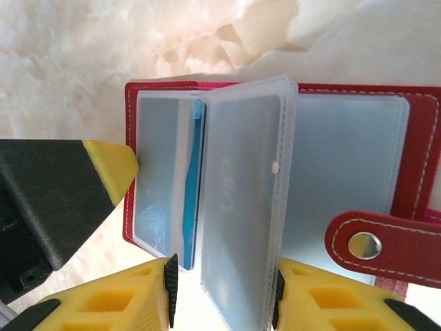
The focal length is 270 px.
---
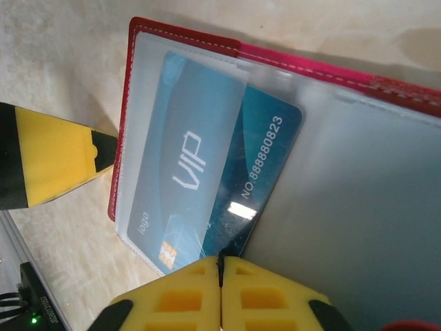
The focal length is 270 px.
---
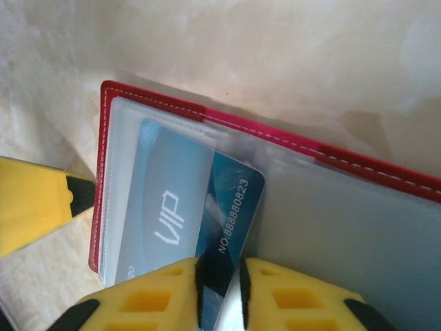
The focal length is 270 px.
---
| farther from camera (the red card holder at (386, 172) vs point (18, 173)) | point (18, 173) |
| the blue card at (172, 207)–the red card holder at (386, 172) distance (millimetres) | 71 |
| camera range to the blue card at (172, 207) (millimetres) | 103 |
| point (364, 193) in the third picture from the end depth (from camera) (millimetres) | 97 |
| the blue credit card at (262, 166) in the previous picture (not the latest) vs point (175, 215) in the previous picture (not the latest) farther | point (175, 215) in the previous picture (not the latest) |
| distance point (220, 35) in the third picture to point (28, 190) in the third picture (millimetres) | 135 |
